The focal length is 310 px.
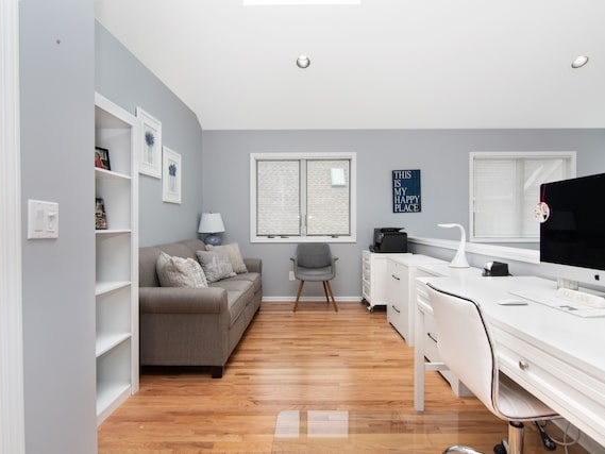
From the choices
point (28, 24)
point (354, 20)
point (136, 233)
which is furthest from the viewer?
point (354, 20)

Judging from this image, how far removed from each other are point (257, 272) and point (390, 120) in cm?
271

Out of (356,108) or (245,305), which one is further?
(356,108)

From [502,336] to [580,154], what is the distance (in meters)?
4.95

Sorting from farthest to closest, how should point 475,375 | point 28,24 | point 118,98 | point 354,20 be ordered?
1. point 354,20
2. point 118,98
3. point 475,375
4. point 28,24

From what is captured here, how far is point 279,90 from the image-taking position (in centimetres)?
368

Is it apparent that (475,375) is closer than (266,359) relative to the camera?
Yes

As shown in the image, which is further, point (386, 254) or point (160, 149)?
point (386, 254)

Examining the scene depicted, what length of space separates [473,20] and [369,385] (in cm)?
326

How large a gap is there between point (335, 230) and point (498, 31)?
2.80 metres

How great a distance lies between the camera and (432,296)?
1311 mm

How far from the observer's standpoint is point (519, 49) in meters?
3.21

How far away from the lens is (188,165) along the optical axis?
376 cm

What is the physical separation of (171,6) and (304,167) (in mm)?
2417

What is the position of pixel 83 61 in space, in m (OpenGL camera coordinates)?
(-0.73, 0.55, -1.01)

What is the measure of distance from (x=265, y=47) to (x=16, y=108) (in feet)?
9.12

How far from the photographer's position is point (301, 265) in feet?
13.7

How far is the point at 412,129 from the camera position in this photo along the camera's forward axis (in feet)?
14.2

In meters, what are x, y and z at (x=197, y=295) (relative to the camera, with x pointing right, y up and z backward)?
(-0.73, -0.47, -2.11)

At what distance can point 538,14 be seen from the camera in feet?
9.39

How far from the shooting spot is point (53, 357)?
88cm

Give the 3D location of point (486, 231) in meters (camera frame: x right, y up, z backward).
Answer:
(2.66, -0.06, -4.49)

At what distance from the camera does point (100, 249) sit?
75.7 inches
